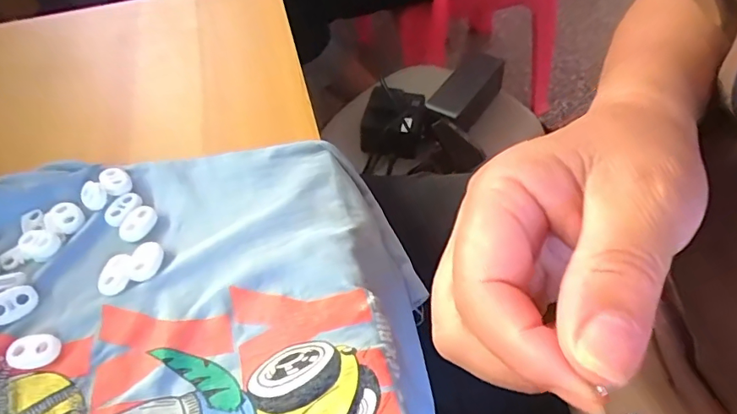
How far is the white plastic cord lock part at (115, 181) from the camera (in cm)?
28.6
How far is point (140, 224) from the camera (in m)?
0.27
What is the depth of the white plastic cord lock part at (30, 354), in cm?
22.7
